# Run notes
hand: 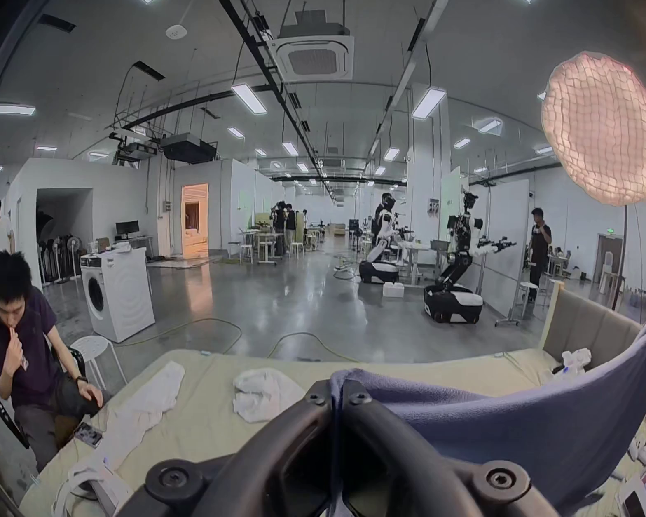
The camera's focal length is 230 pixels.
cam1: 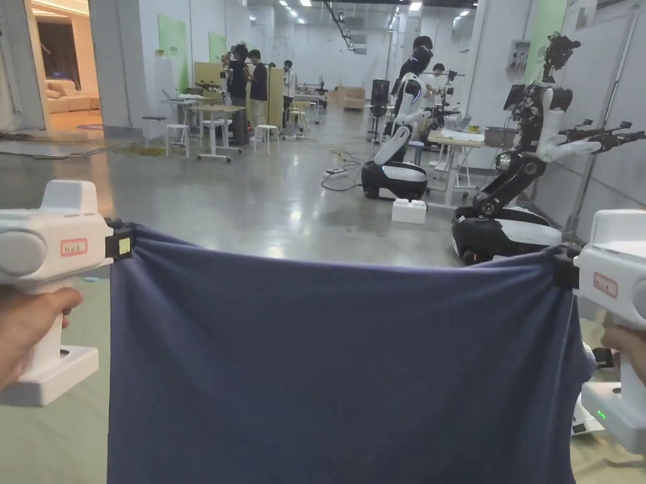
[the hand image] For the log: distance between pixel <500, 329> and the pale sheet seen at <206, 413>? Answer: 2.89 m
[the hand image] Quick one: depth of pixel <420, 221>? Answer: 5.48 m
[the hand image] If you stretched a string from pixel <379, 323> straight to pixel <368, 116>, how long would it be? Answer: 6.12 m
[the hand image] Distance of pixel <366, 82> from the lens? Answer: 4.90 m
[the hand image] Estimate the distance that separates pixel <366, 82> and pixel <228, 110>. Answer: 3.82 m
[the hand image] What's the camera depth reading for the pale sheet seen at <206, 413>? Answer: 0.58 m
